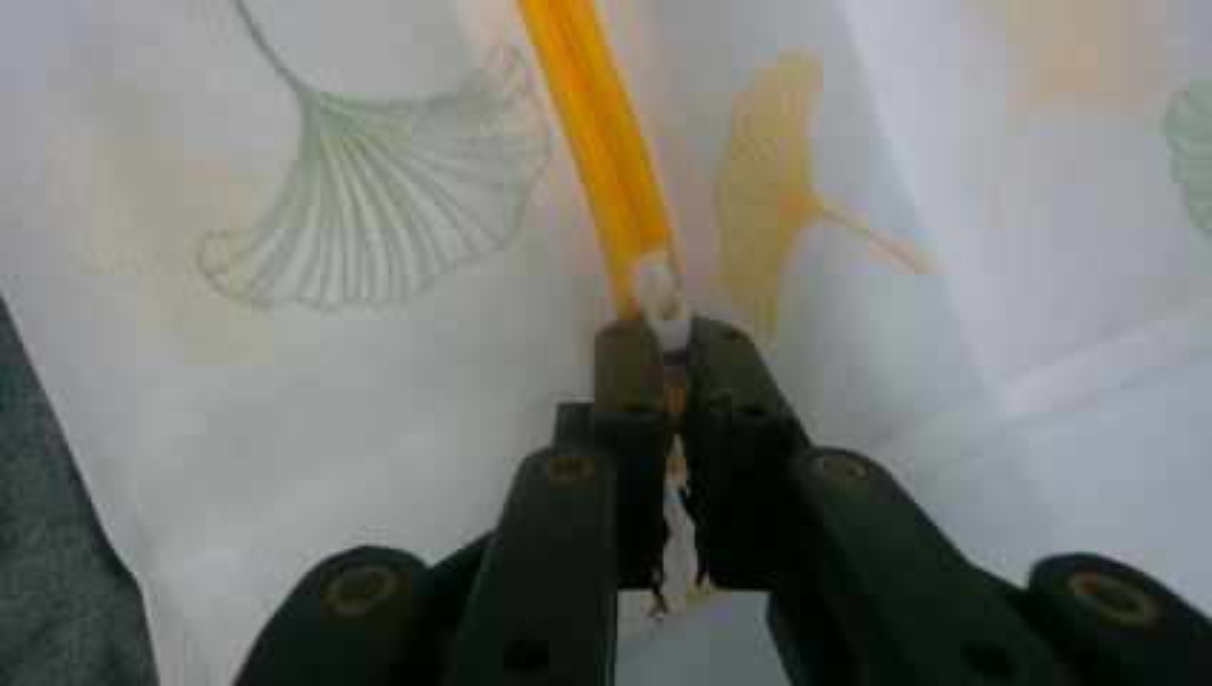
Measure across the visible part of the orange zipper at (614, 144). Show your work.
Physical size ≈ 1.1 cm
Opposite edges: (575, 158), (637, 137)
Apparent size = √((637 − 575)² + (158 − 137)²) = 65 px
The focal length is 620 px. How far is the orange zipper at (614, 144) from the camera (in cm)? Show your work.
Distance = focal length × physical size ÷ apparent size = 620 × 1.1 ÷ 65 = 10.5 cm
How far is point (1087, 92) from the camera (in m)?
0.148
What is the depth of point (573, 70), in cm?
10.2
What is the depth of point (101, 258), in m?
0.105
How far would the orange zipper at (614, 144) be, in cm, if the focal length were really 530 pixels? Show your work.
Distance = focal length × physical size ÷ apparent size = 530 × 1.1 ÷ 65 = 9.0 cm
